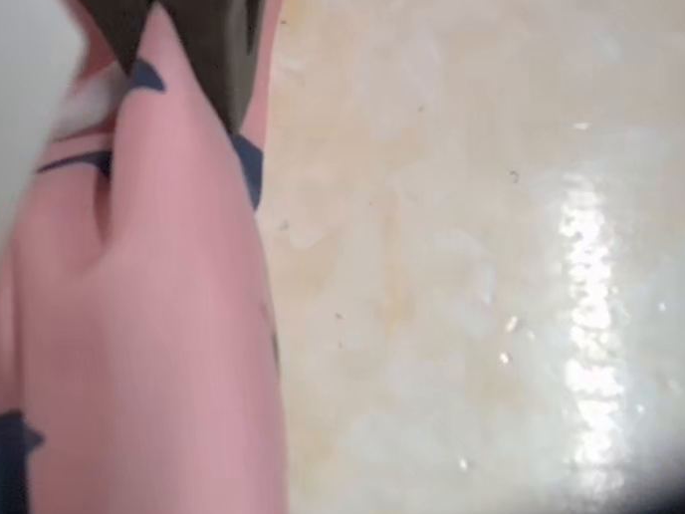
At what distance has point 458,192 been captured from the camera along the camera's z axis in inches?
7.49

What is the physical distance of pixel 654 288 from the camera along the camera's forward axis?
186mm

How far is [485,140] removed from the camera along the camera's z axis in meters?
0.195

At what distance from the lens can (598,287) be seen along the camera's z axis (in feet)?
0.607

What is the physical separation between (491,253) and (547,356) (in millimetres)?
26

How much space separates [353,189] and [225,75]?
0.271 ft

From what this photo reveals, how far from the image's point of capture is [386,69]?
200 mm

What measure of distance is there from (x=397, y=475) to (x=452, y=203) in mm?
66

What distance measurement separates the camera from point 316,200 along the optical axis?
0.186 metres

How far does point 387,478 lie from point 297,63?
10.8 cm

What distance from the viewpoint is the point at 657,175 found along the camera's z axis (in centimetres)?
19.6

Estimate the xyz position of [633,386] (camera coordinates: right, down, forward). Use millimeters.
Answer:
(62, 27, 179)

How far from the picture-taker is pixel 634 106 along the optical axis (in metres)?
0.201

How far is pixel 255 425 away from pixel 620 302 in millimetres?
129

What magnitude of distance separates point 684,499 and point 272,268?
99 mm

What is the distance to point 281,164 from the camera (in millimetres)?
189

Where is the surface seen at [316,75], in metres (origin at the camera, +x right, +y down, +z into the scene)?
(-0.009, -0.050, 0.198)

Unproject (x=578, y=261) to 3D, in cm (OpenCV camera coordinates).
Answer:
(5.4, 0.0, 18.7)
